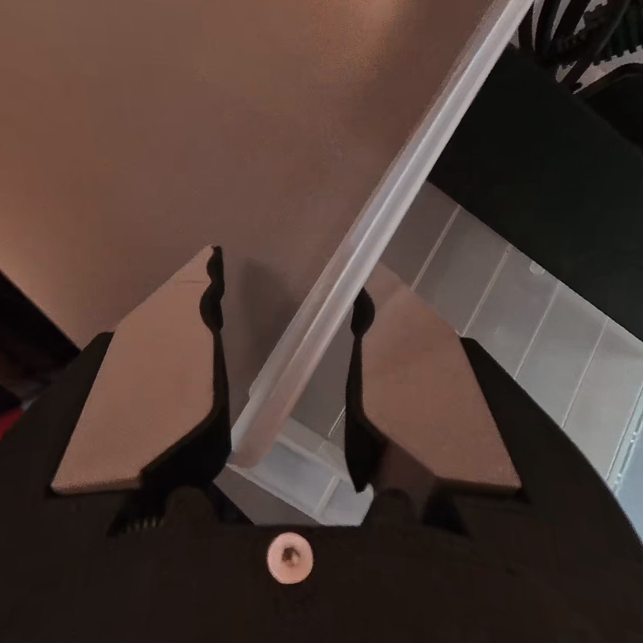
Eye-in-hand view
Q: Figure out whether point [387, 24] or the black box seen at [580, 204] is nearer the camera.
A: the black box seen at [580, 204]
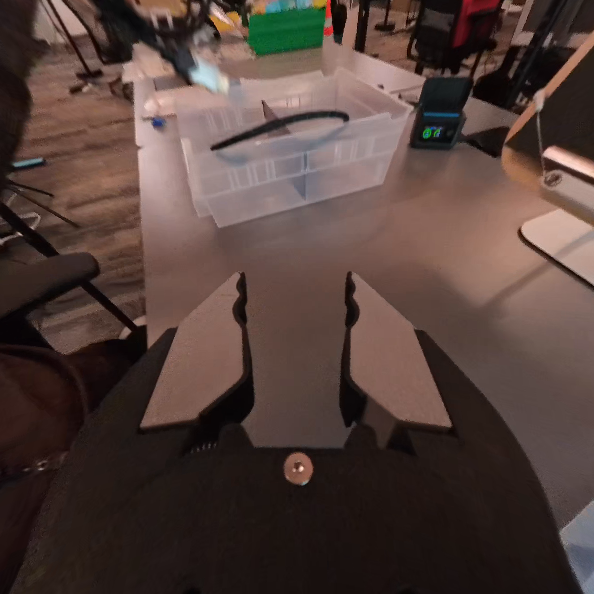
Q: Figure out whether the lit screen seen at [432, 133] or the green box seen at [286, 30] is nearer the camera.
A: the lit screen
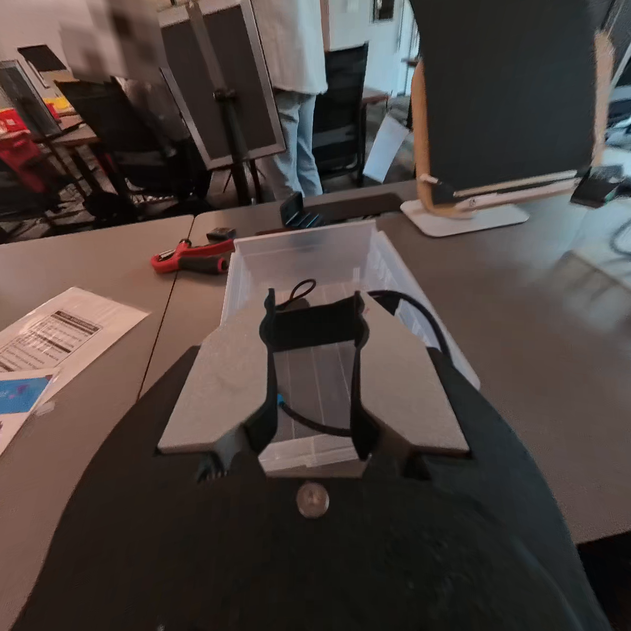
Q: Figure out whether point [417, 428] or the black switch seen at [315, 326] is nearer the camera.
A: point [417, 428]
